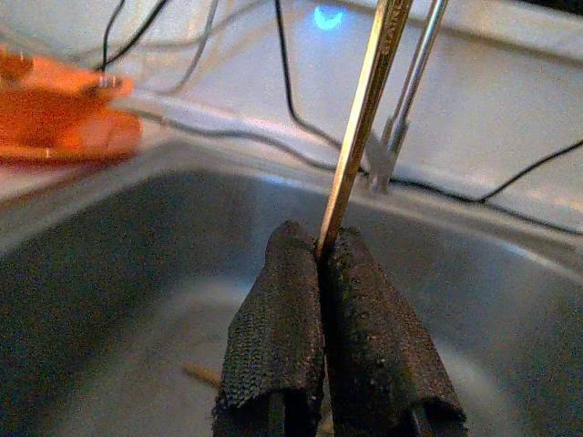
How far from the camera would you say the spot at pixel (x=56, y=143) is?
Estimated at 0.340 metres.

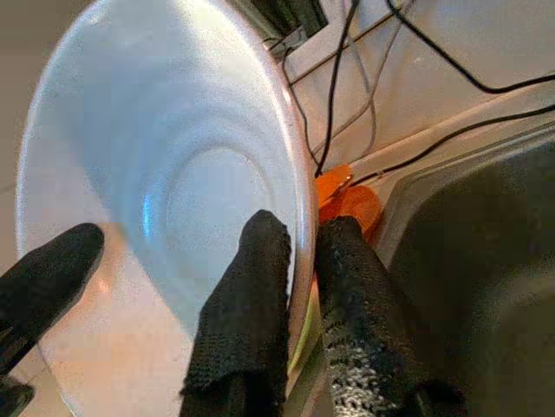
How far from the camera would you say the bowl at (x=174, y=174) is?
Estimated at 0.176 metres.

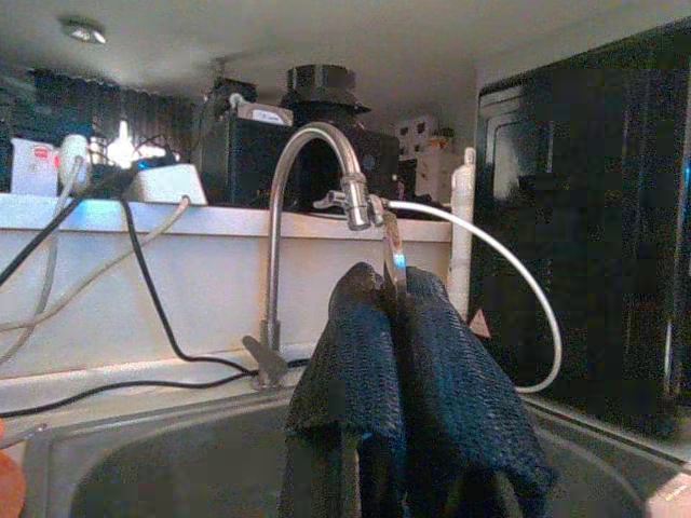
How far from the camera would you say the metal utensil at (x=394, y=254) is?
Estimated at 0.090 metres.

